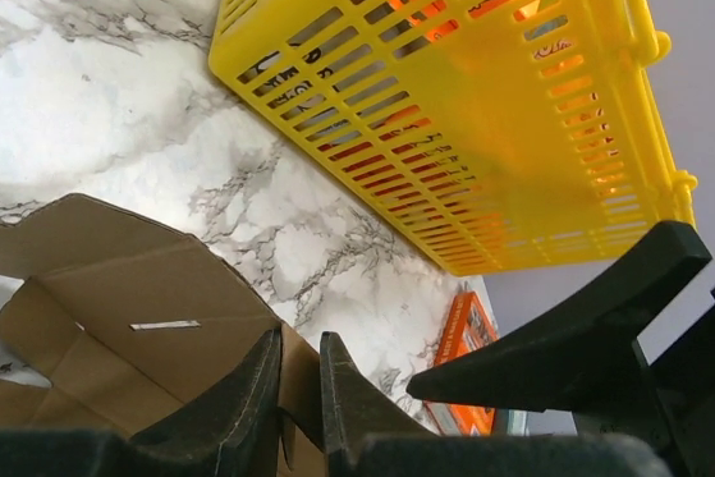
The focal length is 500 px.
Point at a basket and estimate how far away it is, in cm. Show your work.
Pixel: (477, 101)
Opposite edges: (271, 121), (660, 121)
Span in pixels = 660 - 271 = 389 px
True span ≈ 25.7 cm
Depth = focal length · true span / span in pixels = 500 · 25.7 / 389 = 33.0 cm
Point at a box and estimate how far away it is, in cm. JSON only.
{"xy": [468, 331], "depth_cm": 54.3}
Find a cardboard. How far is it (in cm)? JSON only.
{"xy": [128, 313], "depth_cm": 19.3}
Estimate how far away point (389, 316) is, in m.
0.47
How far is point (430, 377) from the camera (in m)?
0.21
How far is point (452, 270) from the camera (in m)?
0.57
